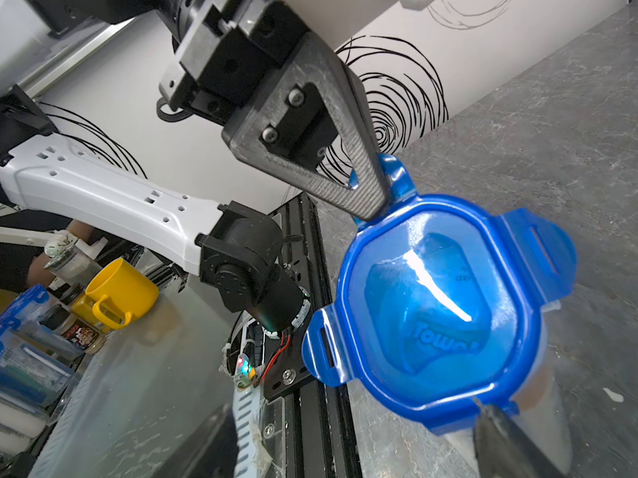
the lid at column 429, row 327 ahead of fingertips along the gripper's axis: 1.4 in
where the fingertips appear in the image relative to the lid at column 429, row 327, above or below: Below
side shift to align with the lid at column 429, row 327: Right by 1.0 in
